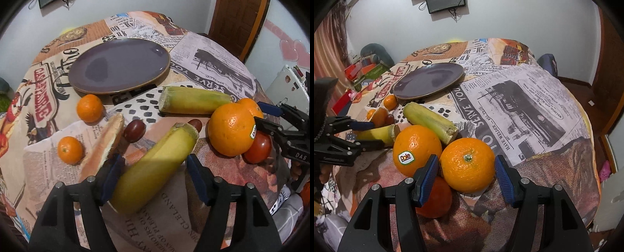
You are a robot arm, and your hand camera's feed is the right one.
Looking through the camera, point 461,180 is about 11 cm away.
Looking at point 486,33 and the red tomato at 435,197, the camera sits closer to the red tomato at 435,197.
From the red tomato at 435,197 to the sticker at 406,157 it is 5 cm.
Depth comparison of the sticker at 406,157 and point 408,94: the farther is point 408,94.
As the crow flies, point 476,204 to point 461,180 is 4 cm.
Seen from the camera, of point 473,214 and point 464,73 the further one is point 464,73.
